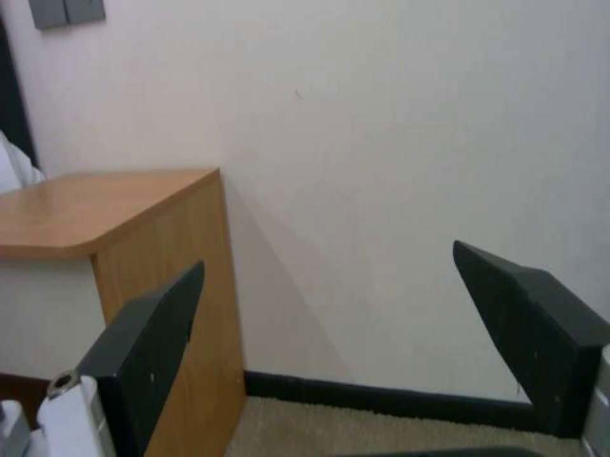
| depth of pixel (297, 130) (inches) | 23.6 |
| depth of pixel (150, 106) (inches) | 25.7 |
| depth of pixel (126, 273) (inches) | 15.9 |
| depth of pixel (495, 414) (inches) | 25.6 |
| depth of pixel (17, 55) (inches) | 27.1 |
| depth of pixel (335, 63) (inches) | 21.8 |
